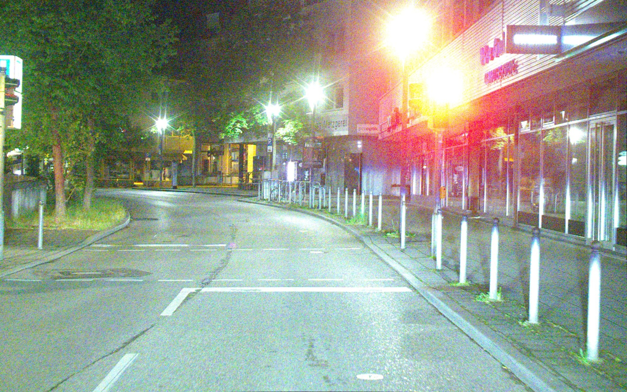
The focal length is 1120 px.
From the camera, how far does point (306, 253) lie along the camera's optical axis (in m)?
20.8

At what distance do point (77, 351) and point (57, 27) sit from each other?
17.7 metres

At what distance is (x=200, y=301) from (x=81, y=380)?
498 cm

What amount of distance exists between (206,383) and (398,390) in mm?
1407

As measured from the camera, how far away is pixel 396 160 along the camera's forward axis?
6163 centimetres

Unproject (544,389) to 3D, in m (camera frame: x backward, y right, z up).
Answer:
(-7.74, 1.61, -1.35)

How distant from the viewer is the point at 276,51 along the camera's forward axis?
193 feet

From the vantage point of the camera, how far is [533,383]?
315 inches

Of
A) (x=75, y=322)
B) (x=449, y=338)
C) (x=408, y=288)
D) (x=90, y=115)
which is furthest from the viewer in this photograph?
(x=90, y=115)

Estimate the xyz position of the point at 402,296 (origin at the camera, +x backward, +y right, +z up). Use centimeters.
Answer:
(-1380, 113, -128)

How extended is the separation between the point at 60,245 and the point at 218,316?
37.1ft

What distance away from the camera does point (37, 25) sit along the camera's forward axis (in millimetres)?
25748

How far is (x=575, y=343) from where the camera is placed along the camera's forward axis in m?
9.55

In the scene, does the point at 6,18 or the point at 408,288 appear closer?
the point at 408,288

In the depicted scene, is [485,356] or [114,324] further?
[114,324]

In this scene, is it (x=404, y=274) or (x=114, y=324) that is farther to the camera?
(x=404, y=274)

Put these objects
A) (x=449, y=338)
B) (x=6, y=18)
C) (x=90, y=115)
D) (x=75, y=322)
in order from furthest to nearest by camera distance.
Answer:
(x=90, y=115) → (x=6, y=18) → (x=75, y=322) → (x=449, y=338)

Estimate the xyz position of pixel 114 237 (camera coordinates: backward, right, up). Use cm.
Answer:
(-2523, -445, -101)

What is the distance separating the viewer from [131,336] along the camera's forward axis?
10.4 meters

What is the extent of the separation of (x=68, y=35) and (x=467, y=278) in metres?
14.3

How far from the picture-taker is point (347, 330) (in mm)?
10961

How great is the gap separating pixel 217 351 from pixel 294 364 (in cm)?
85

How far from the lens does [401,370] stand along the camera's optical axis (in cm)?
882
